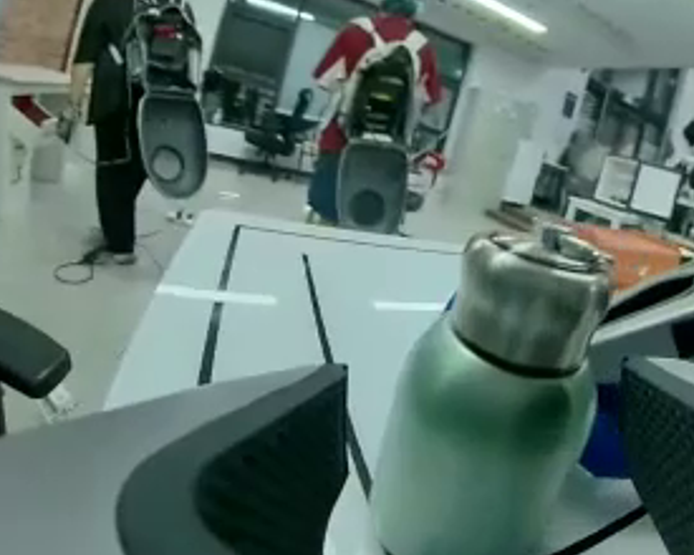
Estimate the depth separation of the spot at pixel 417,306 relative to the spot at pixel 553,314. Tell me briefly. The spot at pixel 417,306 sits 28.2 cm further back.
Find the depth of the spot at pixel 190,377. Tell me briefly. The depth is 24.2 cm.
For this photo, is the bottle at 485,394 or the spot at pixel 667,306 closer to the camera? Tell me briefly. The bottle at 485,394 is closer to the camera.
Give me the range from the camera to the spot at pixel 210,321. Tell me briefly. 30.0 cm from the camera.
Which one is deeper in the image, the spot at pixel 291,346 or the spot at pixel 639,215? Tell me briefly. Looks like the spot at pixel 639,215.
